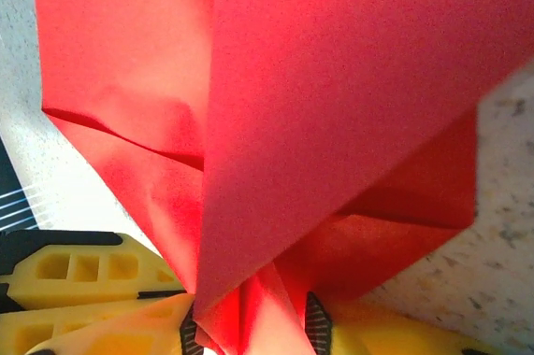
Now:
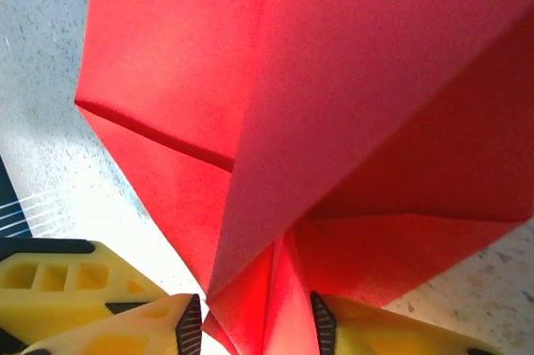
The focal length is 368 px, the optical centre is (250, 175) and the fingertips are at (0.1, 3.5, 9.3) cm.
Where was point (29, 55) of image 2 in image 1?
[17, 44]
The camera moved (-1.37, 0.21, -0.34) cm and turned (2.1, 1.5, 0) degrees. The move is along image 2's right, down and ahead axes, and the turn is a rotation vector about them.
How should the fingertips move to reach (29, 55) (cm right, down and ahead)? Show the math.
Match in image 1: (17, 44)
Lens distortion: small
With the camera's turn undone = (17, 44) rotated by (-2.1, -1.5, 0) degrees = (6, 57)
Parallax in x = 6 - 29 = -23 px
Pixels from centre = 6 - 250 = -244 px
Depth = (focal length * move right - pixels from centre * move ahead) / parallax = (368 * (-1.37) - (-244) * (-0.34)) / (-23) = (-504.16 - 82.96) / (-23) = -587.12 / (-23) = 25.5 cm
Right of the camera: about -15.5 cm
Down from the camera: about -8.5 cm
From the fingertips = (right, down, depth) - fingertips = (-15.5, -8.5, 25.5) - (0.1, 3.5, 9.3) = (-15.6, -12.0, 16.2) cm
Between the fingers? no
